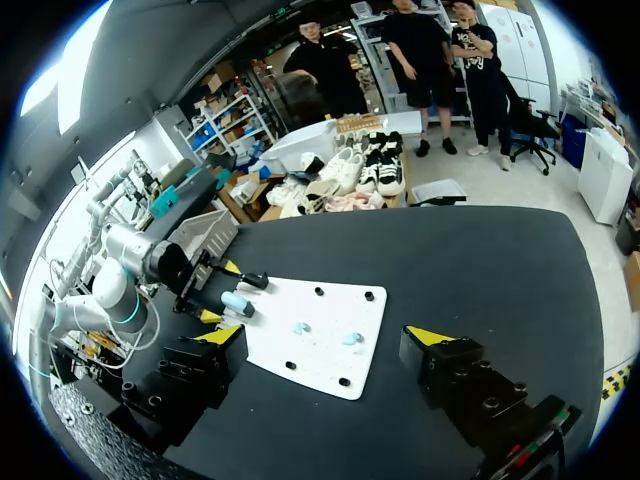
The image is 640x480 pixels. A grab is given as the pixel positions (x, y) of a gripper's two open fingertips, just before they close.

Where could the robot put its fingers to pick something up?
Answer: [[351, 327], [353, 352]]

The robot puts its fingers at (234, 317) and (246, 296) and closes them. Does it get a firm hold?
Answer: Yes

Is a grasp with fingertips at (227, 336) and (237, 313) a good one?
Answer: No

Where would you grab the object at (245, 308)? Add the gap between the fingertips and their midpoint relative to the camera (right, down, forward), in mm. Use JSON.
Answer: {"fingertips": [[235, 318], [246, 296]], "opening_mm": 45, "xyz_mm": [-145, 98, 339]}

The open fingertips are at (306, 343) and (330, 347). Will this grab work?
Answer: No

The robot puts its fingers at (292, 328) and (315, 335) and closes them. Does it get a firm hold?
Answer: Yes

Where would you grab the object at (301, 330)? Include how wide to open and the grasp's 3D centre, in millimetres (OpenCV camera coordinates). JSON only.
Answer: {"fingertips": [[299, 340], [308, 320]], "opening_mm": 32, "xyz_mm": [-29, 113, 284]}

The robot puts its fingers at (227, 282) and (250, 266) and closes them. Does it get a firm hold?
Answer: No

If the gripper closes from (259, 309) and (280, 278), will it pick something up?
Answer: No

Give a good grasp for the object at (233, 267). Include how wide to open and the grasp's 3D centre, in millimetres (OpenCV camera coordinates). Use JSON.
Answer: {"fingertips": [[231, 285], [241, 259]], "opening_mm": 61, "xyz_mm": [-166, 39, 371]}

